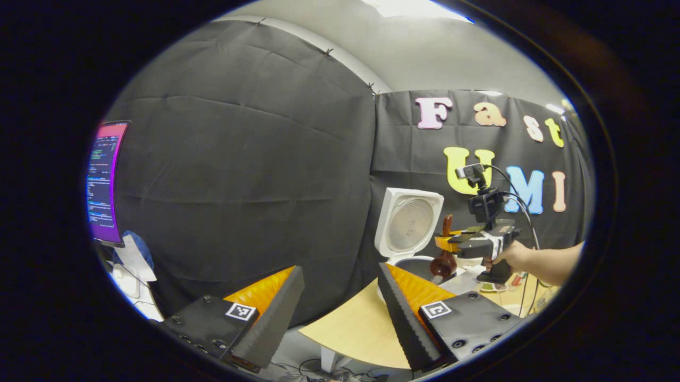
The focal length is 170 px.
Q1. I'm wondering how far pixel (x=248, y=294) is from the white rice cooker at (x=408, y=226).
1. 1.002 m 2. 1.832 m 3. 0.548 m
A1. 3.

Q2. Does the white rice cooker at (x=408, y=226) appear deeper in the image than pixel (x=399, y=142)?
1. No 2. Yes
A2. 1.

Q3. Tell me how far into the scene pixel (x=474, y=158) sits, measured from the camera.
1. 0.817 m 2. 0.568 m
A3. 1.

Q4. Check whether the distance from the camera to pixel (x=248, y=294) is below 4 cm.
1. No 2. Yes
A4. 1.

